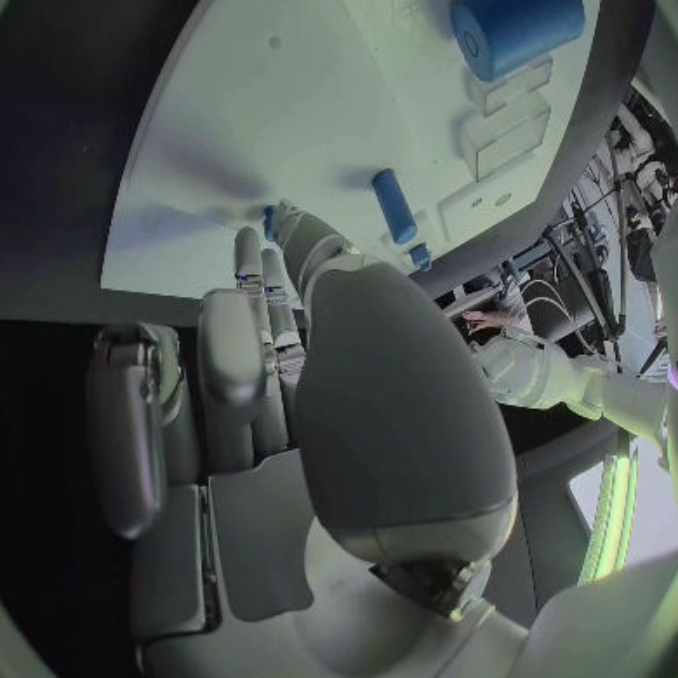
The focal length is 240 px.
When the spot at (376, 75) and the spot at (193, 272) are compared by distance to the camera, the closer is the spot at (376, 75).
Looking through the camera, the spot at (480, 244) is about 38.9 centimeters away.
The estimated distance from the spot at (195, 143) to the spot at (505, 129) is 18.8 centimeters.
